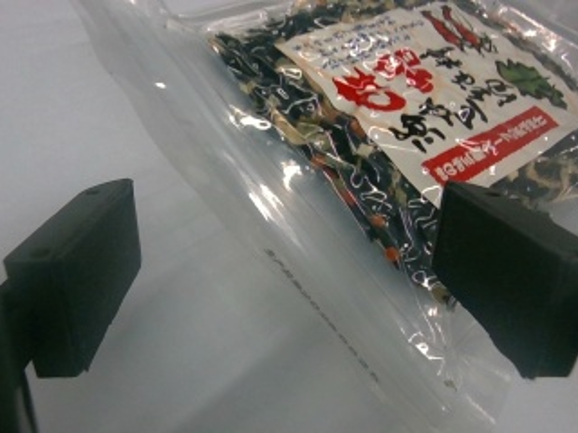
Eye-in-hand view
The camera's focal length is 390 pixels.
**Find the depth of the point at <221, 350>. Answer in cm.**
11

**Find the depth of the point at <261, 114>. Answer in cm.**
15

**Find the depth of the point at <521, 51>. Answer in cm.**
21

